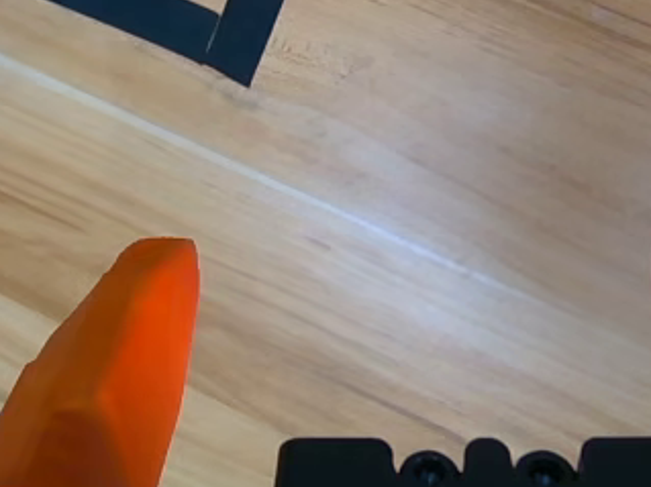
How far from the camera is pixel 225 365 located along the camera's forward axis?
32.1cm

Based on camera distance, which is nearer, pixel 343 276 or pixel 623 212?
pixel 623 212

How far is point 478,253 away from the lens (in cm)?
28.8

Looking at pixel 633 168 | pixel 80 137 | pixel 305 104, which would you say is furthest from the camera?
pixel 80 137

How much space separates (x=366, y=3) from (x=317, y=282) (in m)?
0.10

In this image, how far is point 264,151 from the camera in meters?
0.30

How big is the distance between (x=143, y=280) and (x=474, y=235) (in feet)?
0.60

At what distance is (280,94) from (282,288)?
0.07 meters

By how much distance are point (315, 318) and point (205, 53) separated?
0.11 m

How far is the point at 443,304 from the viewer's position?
29.5 centimetres

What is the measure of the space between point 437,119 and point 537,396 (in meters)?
0.11

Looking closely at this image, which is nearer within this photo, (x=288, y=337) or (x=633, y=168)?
(x=633, y=168)

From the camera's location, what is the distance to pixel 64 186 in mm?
323

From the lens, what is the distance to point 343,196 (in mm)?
296

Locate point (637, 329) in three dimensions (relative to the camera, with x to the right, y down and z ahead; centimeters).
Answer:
(11.2, 3.1, 27.9)

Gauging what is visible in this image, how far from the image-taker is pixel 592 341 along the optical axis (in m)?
0.28

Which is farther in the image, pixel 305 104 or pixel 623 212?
pixel 305 104

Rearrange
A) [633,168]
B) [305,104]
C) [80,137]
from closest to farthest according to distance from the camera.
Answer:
[633,168] < [305,104] < [80,137]

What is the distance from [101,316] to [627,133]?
0.684 ft

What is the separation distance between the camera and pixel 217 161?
12.05 inches

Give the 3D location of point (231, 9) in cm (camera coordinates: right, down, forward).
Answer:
(-3.4, -8.6, 29.4)

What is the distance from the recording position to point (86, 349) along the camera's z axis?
111 mm

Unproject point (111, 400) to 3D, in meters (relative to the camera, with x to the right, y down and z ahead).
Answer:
(-0.027, 0.020, 0.105)
